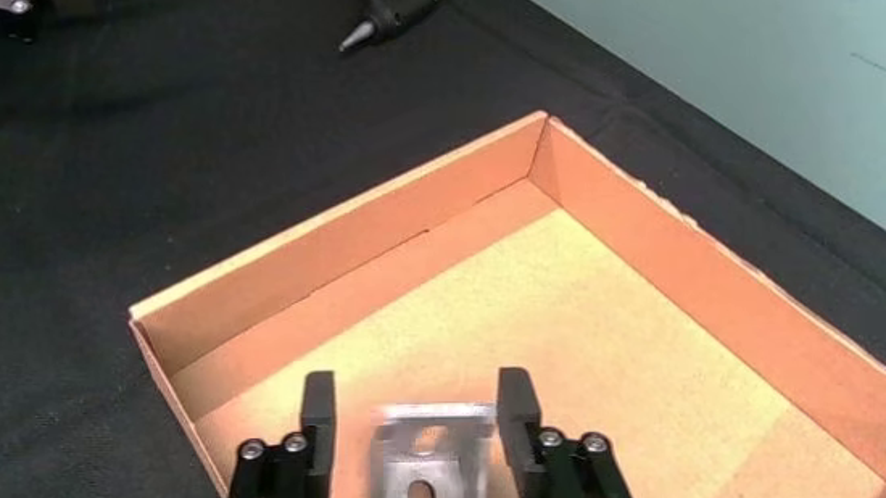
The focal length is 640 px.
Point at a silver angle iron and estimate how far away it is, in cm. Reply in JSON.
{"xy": [424, 474], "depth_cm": 20.8}
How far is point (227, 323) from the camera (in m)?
0.237
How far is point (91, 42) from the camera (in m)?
0.374
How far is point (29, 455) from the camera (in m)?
0.210
